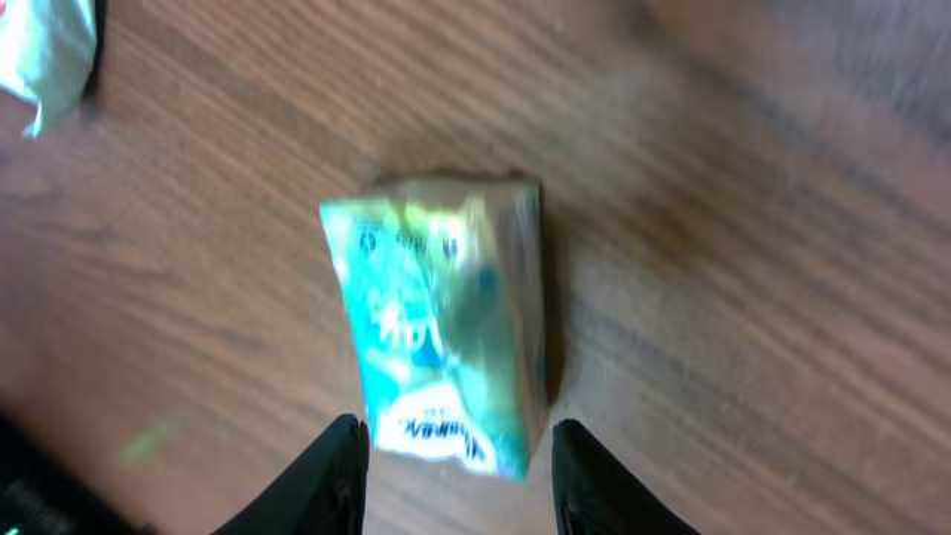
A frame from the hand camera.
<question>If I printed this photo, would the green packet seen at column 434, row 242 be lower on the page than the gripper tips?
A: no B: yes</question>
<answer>A: no</answer>
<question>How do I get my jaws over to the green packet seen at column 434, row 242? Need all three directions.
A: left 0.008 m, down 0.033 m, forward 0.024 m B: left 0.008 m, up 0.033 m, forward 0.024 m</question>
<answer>B: left 0.008 m, up 0.033 m, forward 0.024 m</answer>
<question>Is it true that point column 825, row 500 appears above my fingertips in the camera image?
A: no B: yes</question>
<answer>A: no</answer>
